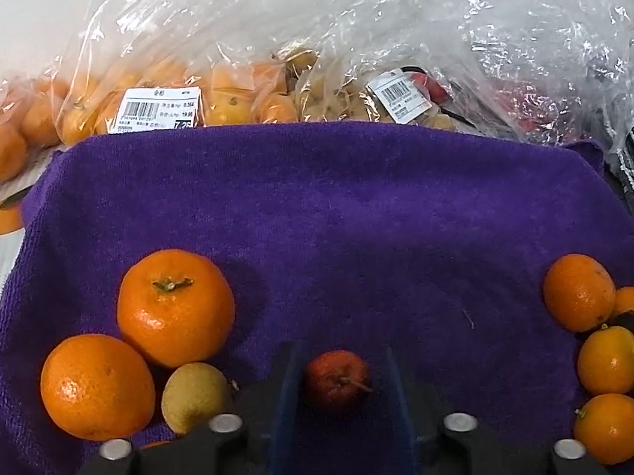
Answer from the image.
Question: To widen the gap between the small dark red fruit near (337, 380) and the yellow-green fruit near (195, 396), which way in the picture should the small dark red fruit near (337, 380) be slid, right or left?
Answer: Right

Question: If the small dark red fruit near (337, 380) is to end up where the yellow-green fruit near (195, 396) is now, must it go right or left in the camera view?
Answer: Left

